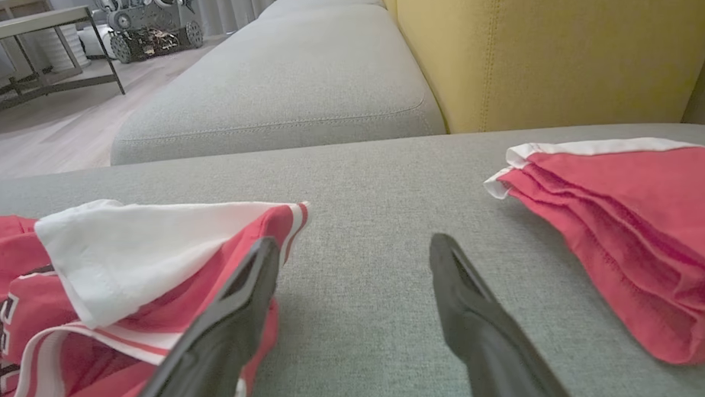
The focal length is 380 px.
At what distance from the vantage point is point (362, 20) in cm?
108.2

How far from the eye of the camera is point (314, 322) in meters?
0.193

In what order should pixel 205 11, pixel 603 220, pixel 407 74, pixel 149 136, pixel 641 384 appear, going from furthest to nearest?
pixel 205 11 > pixel 407 74 > pixel 149 136 > pixel 603 220 > pixel 641 384

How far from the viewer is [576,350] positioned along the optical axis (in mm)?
168

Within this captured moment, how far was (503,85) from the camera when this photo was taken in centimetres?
49.8

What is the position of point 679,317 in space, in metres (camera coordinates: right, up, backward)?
(0.142, -0.052, -0.157)

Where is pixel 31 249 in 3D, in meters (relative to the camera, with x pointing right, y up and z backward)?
(-0.183, -0.029, -0.206)

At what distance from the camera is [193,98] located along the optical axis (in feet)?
2.109

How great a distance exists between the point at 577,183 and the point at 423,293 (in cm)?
10.1

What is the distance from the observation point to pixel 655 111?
0.504m

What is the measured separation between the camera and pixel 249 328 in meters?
0.082

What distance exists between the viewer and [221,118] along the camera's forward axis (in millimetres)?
594

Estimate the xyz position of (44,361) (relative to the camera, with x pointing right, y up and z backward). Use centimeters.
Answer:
(-13.0, -6.8, -14.9)

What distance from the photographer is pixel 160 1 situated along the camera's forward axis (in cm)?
297.8

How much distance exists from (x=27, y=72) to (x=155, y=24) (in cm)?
98.8

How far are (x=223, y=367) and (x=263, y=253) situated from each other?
0.108 feet

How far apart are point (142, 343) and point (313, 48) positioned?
2.548 ft

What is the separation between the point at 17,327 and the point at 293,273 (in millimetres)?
131

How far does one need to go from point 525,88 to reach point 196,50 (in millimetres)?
3153

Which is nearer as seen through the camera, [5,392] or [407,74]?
[5,392]

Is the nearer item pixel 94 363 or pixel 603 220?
pixel 94 363

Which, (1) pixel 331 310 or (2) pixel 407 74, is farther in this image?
(2) pixel 407 74

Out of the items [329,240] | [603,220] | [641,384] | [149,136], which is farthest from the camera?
[149,136]
